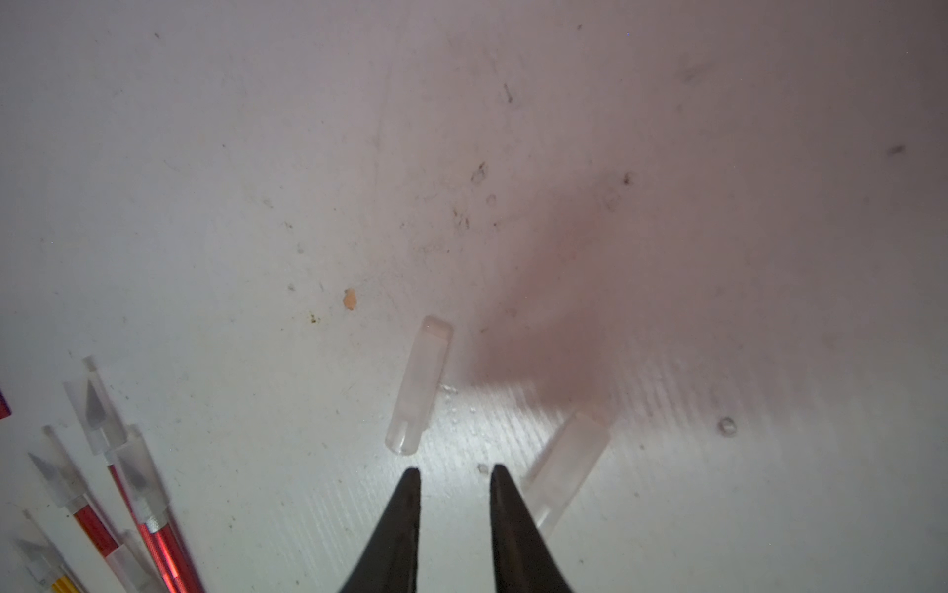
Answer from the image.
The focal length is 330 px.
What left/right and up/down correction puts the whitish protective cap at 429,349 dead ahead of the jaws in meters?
Left: 0.011 meters, up: 0.017 meters.
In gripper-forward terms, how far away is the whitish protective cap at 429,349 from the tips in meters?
0.038 meters.
